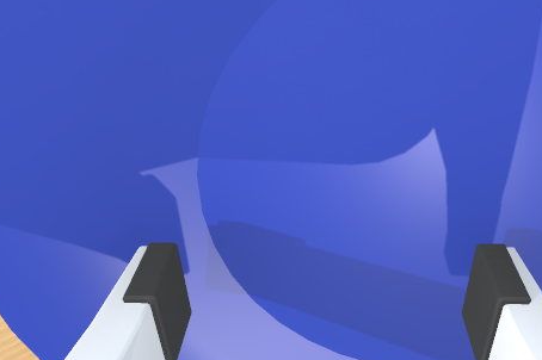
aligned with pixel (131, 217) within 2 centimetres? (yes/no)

No.

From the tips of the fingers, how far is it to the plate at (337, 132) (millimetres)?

It's 36 millimetres.

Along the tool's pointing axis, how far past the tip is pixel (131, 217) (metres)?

Roughly 0.008 metres ahead of the tips.

